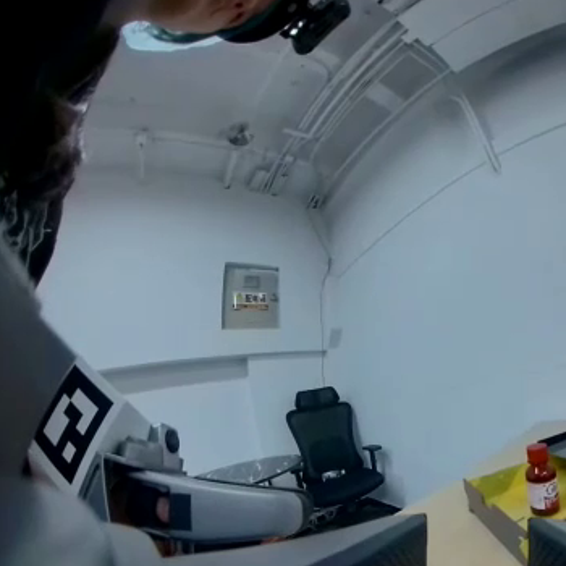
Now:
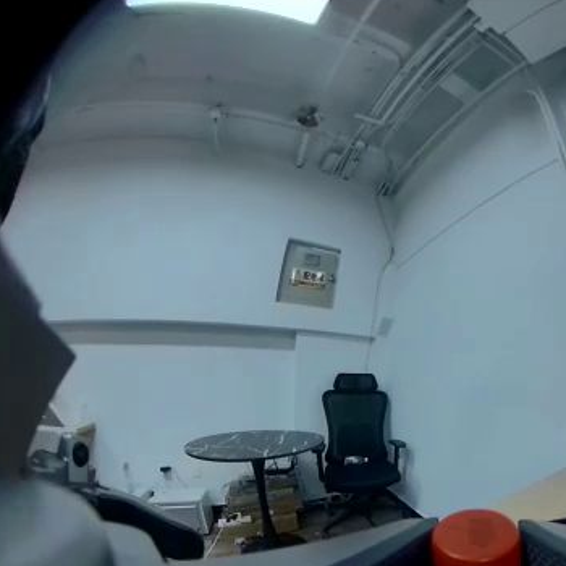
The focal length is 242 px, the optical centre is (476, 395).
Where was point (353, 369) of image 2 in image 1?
[311, 385]
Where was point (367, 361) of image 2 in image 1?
[324, 374]
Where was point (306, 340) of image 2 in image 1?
[258, 364]
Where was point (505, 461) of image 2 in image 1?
[480, 436]
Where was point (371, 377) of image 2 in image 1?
[330, 390]
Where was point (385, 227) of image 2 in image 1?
[319, 239]
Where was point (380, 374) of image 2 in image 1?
[339, 385]
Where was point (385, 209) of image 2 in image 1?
[317, 221]
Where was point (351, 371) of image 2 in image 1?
[310, 387]
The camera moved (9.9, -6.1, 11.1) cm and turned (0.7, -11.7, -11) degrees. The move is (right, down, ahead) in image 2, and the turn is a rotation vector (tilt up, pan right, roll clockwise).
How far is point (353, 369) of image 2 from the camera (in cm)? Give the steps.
Same point in image 1: (311, 385)
Lens distortion: too large to triangulate
Estimated depth ≈ 202.0 cm
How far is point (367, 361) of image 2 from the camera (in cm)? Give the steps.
Same point in image 1: (324, 374)
Lens distortion: too large to triangulate
Estimated depth ≈ 210.1 cm
